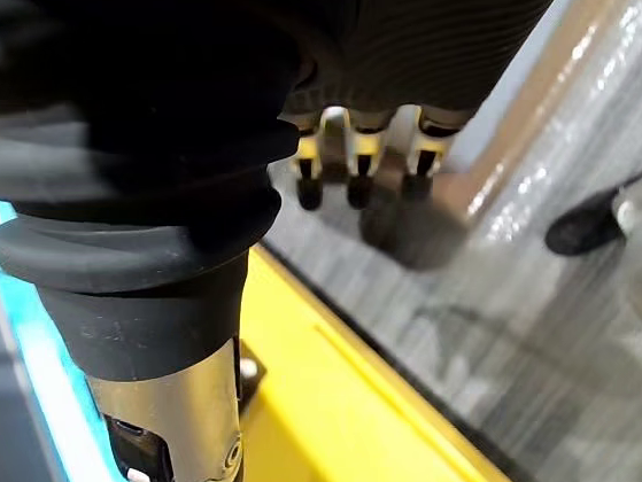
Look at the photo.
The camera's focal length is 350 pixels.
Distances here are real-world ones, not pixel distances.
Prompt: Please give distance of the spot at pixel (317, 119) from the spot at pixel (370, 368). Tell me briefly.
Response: ~37.7 centimeters

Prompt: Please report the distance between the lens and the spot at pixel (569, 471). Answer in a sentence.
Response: The camera is 46.8 centimeters from the spot at pixel (569, 471).

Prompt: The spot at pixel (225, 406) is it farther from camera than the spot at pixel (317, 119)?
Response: no

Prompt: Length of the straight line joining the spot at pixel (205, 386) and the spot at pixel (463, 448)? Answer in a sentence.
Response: That's roughly 42.4 centimeters.

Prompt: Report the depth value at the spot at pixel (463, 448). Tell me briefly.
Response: Maybe 39.5 centimeters.

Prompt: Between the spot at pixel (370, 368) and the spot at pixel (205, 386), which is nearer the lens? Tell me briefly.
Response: The spot at pixel (205, 386), it seems.

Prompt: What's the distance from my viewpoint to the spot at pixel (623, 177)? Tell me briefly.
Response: 47.8 centimeters or so.

